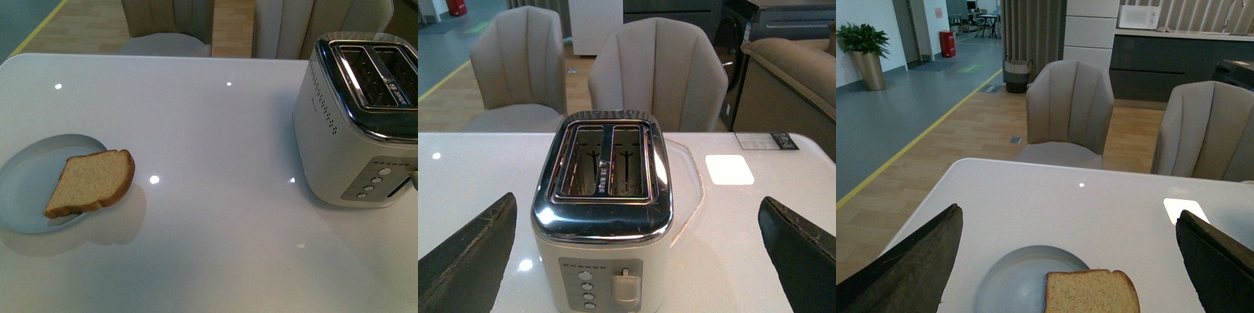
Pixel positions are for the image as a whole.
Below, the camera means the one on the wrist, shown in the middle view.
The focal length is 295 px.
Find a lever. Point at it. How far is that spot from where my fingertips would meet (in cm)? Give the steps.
Where the fingertips would meet: pixel (636, 205), depth ≈ 10.0 cm
Lever: pixel (627, 288), depth ≈ 29.9 cm
Forward = object depth - fingertip depth = 29.9 - 10.0 = 19.9 cm
Right of the fingertips ≈ 0.7 cm
Down from the fingertips ≈ 13.0 cm
Straight-line distance = √(forward² + right² + down²) = √(19.9² + 0.7² + 13.0²) = 23.8 cm
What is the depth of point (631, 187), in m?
0.474
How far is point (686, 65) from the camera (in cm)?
110.1
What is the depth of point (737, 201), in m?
0.567
